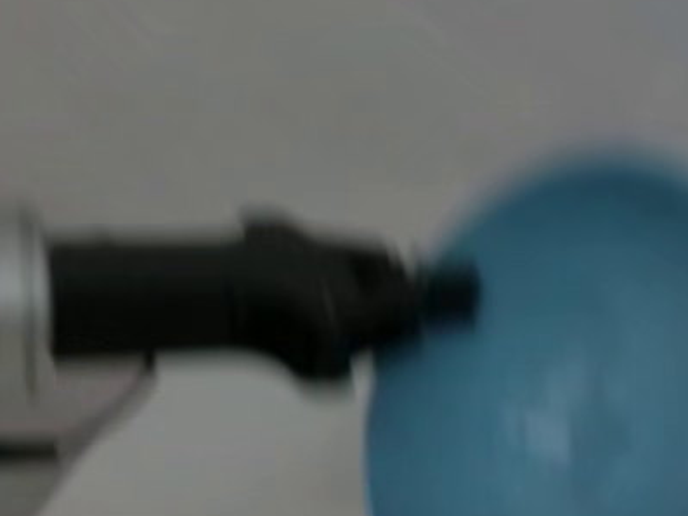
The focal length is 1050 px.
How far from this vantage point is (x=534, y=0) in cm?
47.0

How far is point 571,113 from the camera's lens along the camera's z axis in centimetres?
51.3

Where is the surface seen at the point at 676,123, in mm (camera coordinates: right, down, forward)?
(152, -62, 491)

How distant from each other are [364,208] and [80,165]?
0.22 m

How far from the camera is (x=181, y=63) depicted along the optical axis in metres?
0.60

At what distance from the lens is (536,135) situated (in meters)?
0.53

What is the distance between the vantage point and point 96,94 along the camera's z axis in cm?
65.6

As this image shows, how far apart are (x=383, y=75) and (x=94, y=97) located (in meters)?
0.21

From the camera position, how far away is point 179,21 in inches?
22.65

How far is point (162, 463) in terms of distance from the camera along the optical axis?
0.69m

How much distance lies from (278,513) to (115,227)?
0.28 m

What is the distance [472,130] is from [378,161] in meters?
0.07

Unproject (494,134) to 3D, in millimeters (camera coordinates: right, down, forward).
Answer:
(78, -64, 544)

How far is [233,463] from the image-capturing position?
2.105 feet

